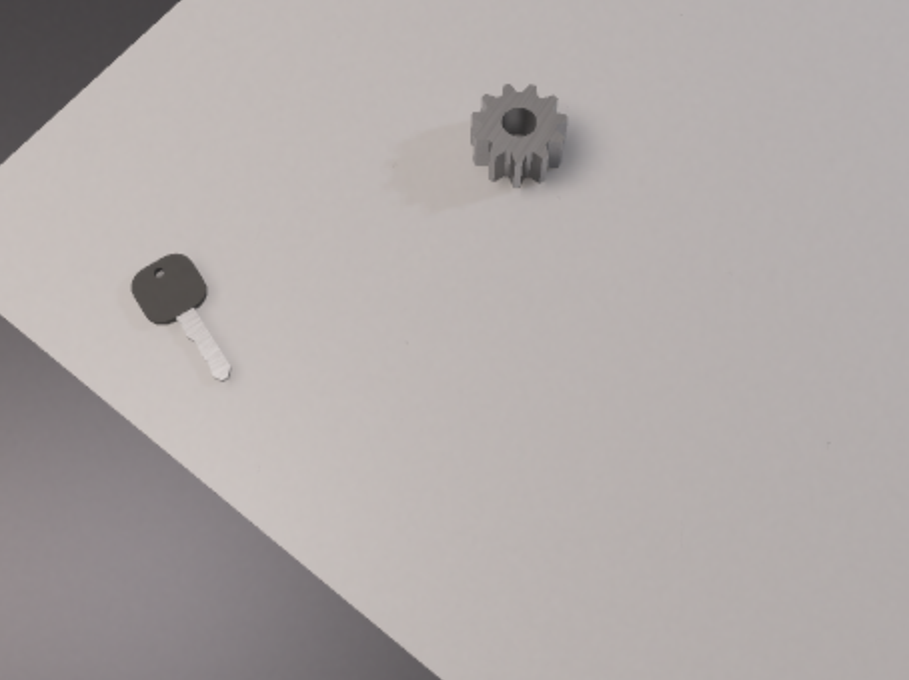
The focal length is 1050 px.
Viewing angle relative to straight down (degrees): 23°
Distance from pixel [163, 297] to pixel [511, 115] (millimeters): 152 mm
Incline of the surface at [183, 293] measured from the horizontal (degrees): 0°
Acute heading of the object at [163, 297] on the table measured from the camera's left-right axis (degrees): 55°
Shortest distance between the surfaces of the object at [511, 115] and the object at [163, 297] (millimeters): 116 mm
